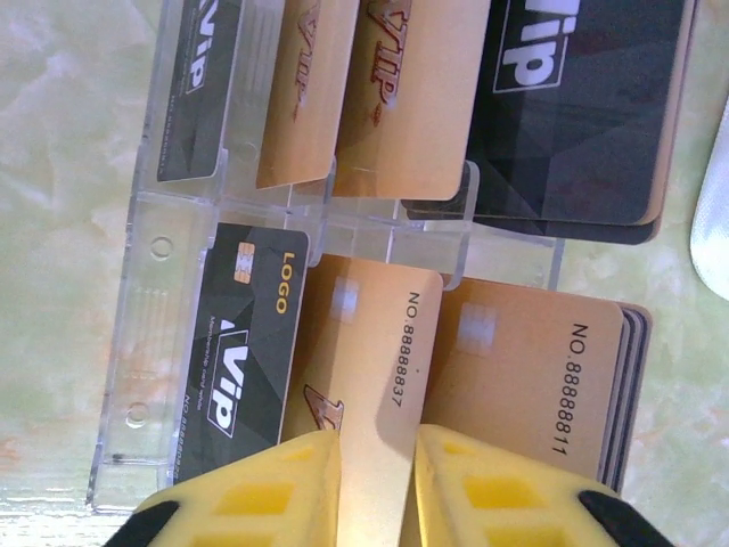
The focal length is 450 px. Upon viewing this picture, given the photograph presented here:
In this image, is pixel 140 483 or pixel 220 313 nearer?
pixel 220 313

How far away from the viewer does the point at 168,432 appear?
0.546 feet

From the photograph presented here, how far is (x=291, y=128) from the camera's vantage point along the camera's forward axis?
0.409 feet

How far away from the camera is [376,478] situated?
0.100 metres

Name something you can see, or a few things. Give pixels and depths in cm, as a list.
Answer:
- black card (245, 342): 12.0 cm

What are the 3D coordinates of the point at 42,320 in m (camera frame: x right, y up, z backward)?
(-0.113, -0.016, -0.152)

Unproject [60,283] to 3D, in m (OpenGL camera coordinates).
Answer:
(-0.107, -0.003, -0.153)

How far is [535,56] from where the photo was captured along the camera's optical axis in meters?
0.096

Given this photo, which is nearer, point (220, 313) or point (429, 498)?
point (429, 498)

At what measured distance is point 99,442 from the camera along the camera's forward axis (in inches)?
6.31

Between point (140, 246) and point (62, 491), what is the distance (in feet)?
0.304

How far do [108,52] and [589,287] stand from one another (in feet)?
0.736

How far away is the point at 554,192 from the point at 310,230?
57mm

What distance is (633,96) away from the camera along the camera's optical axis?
84mm

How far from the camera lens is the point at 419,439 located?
83mm

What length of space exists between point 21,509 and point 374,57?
190 millimetres

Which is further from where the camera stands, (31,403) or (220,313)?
(31,403)

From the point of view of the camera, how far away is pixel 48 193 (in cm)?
15.0
